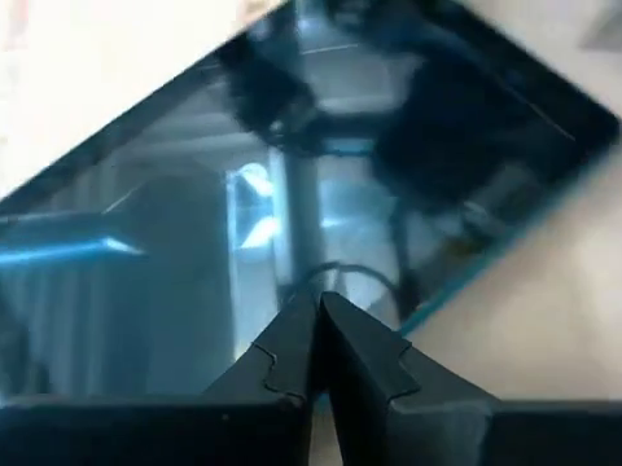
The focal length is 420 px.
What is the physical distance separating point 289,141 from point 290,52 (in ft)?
0.122

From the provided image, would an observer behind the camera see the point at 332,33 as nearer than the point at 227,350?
No

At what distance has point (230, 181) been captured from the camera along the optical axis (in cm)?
13.8

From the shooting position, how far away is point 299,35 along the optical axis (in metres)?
0.156

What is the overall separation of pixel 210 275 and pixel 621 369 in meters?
0.118

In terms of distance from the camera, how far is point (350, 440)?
7.9 centimetres

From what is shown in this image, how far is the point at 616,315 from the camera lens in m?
0.123

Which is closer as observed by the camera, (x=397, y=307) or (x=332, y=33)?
(x=397, y=307)

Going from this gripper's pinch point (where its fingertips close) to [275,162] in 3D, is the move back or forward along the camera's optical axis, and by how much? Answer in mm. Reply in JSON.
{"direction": "forward", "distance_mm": 30}

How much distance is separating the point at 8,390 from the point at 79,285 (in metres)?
0.036

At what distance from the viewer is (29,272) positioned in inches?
5.07

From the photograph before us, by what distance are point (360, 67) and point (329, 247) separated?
0.222 feet

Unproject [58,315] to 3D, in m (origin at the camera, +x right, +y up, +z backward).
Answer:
(-0.079, -0.026, -0.124)

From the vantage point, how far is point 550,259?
0.128 metres

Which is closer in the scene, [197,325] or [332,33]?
[197,325]

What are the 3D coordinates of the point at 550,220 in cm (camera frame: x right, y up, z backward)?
(7.2, 0.4, -13.2)

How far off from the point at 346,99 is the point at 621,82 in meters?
0.090

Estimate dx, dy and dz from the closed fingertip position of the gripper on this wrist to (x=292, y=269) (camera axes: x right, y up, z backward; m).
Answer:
(-0.008, 0.009, -0.018)

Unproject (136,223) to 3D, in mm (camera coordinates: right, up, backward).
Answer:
(-57, 3, -134)

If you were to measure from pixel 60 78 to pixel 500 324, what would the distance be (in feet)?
0.574

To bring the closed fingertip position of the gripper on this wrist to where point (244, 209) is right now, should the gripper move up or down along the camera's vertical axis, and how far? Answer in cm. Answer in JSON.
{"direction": "up", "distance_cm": 2.8}

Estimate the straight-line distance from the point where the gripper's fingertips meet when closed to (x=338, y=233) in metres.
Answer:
0.030

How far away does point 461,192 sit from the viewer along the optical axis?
0.442ft

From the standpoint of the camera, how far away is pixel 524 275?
0.417ft

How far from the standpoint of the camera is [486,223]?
13.2 centimetres
